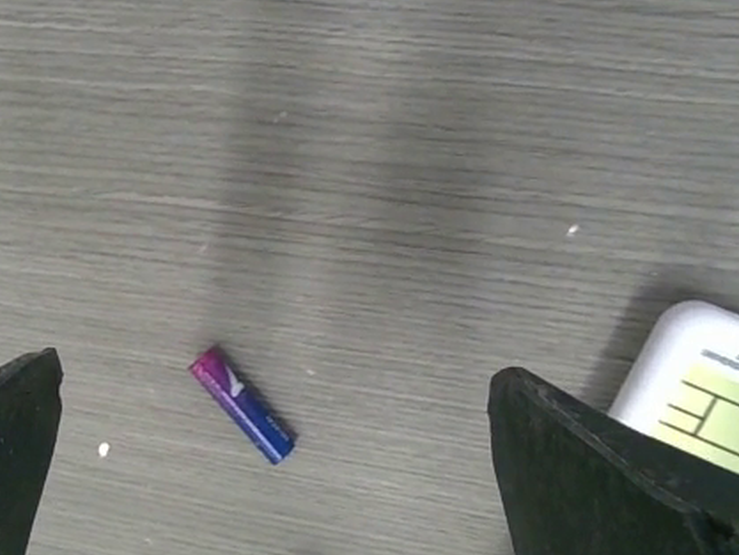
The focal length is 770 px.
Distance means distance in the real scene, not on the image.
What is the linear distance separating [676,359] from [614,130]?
6.6 cm

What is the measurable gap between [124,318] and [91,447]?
5.1 cm

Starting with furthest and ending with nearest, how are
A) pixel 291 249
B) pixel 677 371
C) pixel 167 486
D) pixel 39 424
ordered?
1. pixel 167 486
2. pixel 291 249
3. pixel 677 371
4. pixel 39 424

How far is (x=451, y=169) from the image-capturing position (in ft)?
0.768

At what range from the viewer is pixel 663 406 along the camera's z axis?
0.219m

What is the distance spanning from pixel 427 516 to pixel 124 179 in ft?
0.490

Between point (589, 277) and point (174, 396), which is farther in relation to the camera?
point (174, 396)

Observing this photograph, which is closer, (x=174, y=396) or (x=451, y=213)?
(x=451, y=213)

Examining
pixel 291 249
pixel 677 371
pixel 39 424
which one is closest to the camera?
pixel 39 424

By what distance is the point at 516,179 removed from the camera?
9.16 inches

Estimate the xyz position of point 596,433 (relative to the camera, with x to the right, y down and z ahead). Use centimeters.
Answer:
(3.1, 2.1, 10.8)

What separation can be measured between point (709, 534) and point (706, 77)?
0.581ft

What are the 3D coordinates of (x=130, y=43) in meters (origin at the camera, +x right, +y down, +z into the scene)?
(-0.076, -0.074, 0.237)

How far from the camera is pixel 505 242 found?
0.776 feet

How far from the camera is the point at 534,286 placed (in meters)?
0.238

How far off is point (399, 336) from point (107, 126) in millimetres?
116

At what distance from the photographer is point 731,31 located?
22.0 centimetres

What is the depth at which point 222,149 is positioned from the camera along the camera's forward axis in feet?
0.787

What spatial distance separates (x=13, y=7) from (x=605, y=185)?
19.3 centimetres

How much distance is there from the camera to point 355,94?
23.3 cm

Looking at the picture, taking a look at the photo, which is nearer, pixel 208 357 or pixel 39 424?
pixel 39 424

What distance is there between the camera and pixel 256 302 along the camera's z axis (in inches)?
9.76

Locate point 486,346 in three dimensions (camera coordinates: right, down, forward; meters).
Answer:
(0.035, 0.022, 0.243)
